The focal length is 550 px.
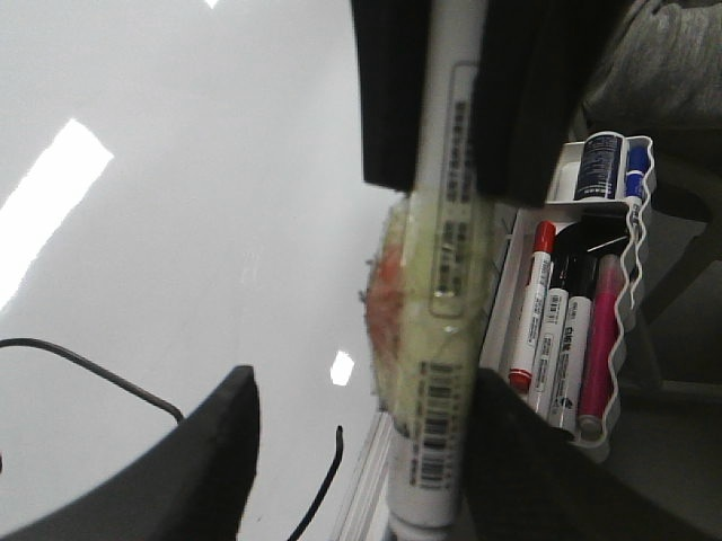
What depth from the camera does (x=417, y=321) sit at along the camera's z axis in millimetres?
97

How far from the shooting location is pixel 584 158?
1.631ft

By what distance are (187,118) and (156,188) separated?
0.042 meters

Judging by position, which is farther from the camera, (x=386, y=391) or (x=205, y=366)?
(x=205, y=366)

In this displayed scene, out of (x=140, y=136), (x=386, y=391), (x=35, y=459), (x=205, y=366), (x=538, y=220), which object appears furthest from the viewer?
(x=538, y=220)

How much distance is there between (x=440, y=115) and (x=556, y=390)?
1.023 feet

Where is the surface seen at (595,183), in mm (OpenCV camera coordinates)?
(197, -55, 472)

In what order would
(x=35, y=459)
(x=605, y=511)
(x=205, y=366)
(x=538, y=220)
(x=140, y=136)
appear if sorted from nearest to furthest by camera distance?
(x=605, y=511), (x=35, y=459), (x=205, y=366), (x=140, y=136), (x=538, y=220)

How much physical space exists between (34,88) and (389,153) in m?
0.224

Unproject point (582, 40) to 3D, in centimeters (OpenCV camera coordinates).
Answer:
(3.8, -3.6, 9.7)

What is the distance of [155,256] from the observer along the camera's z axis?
0.230 m

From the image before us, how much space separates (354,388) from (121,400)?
8.7cm

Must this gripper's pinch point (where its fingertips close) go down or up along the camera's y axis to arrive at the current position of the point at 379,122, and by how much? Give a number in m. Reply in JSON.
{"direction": "up", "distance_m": 0.055}

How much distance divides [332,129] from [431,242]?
20.5cm

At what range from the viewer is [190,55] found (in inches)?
11.23

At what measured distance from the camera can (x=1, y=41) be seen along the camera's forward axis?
0.259 meters

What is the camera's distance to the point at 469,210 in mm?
93

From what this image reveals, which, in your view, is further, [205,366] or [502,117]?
[205,366]

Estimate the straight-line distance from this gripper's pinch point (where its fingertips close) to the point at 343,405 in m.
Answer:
0.110

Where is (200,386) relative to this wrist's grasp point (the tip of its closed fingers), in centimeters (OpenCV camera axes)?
(-6.1, 1.9, 9.5)

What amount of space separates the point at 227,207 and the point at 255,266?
0.103ft

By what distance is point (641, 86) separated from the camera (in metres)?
0.502

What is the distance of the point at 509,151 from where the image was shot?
0.086 m

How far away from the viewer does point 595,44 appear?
0.098m

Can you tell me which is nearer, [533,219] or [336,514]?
[336,514]

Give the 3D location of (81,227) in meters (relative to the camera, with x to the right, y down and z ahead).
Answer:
(-0.114, -0.009, 0.228)

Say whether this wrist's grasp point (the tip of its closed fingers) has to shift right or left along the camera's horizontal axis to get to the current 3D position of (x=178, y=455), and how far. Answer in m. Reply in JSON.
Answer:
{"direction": "left", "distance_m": 0.025}
